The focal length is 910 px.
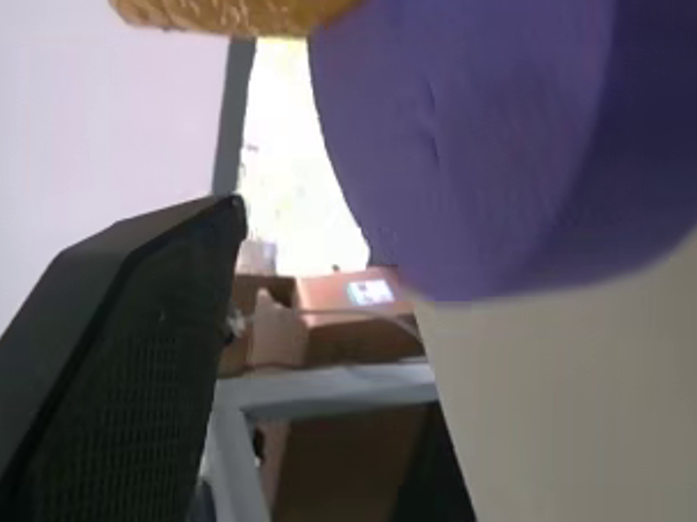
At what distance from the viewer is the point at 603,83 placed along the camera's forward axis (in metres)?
0.09

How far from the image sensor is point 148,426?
7.8cm

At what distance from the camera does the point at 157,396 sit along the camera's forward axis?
80 mm

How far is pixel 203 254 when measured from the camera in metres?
0.09

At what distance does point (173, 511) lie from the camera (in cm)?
8.4

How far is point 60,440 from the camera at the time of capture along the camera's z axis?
0.216 ft

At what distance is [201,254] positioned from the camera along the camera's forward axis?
9.2 centimetres

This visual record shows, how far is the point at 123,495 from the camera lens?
0.07 metres
